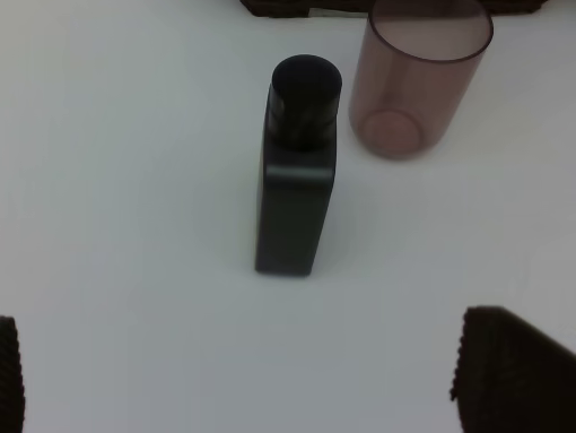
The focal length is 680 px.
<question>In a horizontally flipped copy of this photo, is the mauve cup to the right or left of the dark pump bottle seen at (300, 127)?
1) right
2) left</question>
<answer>2</answer>
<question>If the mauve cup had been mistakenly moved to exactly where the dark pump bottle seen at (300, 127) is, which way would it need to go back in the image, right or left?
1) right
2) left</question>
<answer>1</answer>
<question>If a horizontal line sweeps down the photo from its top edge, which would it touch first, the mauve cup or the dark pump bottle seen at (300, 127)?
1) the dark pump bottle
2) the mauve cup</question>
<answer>2</answer>
